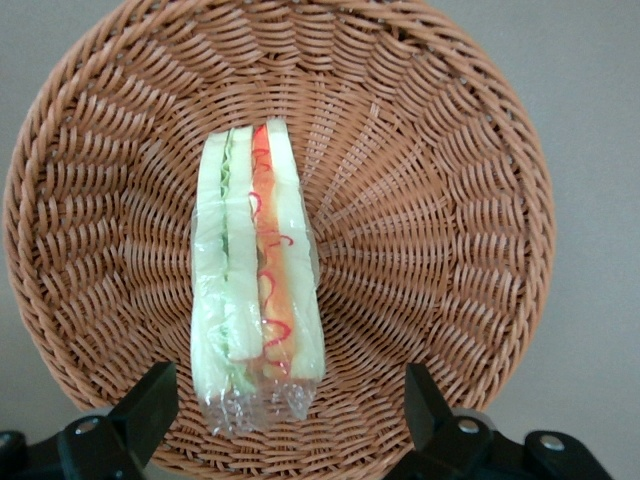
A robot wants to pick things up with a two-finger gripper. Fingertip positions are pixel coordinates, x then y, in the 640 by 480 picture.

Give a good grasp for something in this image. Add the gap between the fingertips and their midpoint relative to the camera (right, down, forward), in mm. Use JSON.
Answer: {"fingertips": [[172, 329], [336, 281]], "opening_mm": 71, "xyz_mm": [-28, 25, 160]}

